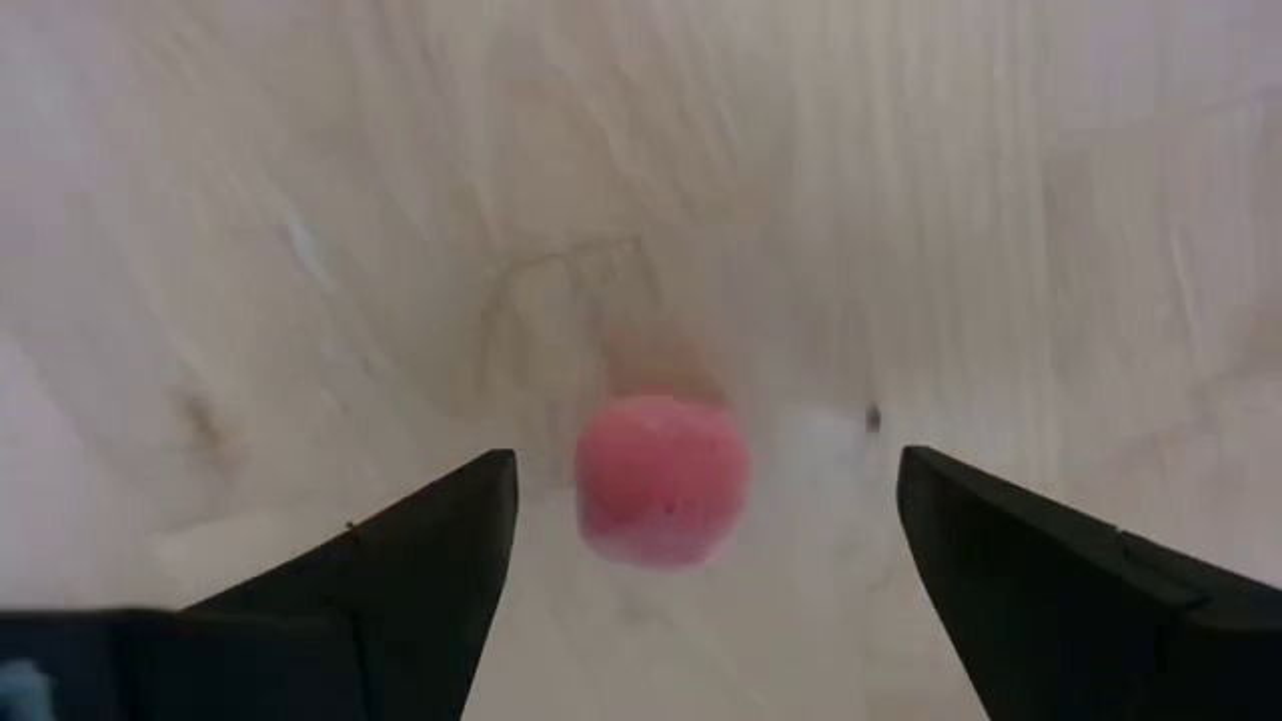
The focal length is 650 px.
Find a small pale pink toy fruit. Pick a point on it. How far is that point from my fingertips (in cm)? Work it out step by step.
Where the fingertips would meet: at (706, 473), depth: about 10.9 cm
Small pale pink toy fruit: at (662, 477), depth: about 11.2 cm
Forward = object depth - fingertip depth = 11.2 - 10.9 = 0.3 cm
Right of the fingertips: about -0.7 cm
Down from the fingertips: about 0.1 cm
Distance = sqrt(forward^2 + right^2 + down^2) = sqrt(0.3^2 + (-0.7)^2 + 0.1^2) = 0.8 cm
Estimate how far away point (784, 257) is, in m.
0.113
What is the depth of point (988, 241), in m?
0.112
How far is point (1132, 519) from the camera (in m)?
0.131
